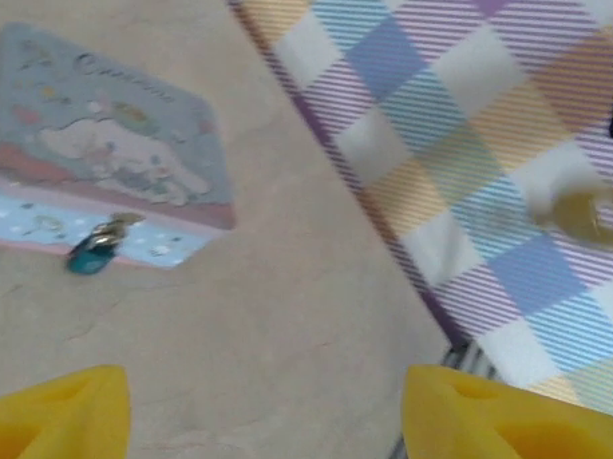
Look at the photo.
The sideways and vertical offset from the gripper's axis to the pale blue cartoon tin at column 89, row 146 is 10.9 centimeters left and 4.6 centimeters down.
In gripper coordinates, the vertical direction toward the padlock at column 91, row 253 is down.
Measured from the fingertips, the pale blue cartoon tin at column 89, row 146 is 27.2 centimeters away.
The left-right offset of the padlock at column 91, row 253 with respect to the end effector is 11.4 centimeters left.
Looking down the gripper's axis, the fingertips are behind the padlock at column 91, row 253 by 23.1 centimeters.
